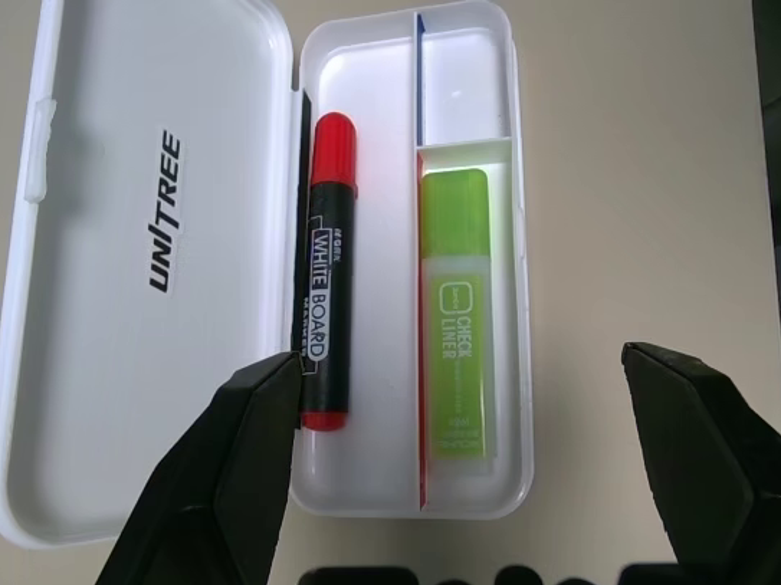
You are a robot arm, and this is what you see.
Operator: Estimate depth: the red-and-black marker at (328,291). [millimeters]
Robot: Approximately 207 mm.
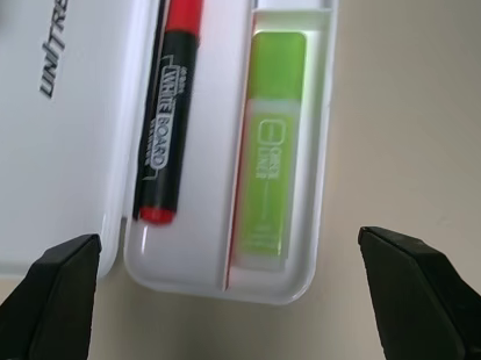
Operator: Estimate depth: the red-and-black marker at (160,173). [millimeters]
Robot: Approximately 209 mm.
